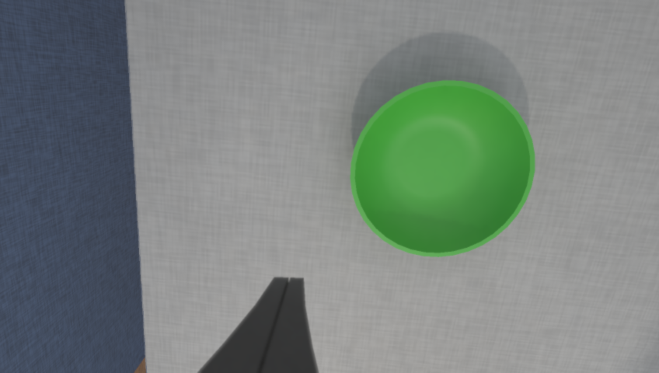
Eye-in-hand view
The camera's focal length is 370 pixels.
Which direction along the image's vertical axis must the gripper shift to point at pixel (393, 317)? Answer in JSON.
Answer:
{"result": "down"}
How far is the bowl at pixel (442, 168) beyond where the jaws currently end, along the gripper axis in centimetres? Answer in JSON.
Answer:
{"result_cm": 14.9}
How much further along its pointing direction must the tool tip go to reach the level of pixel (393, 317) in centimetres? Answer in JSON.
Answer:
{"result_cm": 15.6}
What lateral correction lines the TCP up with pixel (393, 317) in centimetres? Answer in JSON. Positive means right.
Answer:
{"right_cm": 5.9}
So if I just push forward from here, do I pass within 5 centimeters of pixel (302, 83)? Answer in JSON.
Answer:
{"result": false}
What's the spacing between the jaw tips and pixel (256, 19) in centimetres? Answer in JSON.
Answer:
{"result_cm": 18.7}
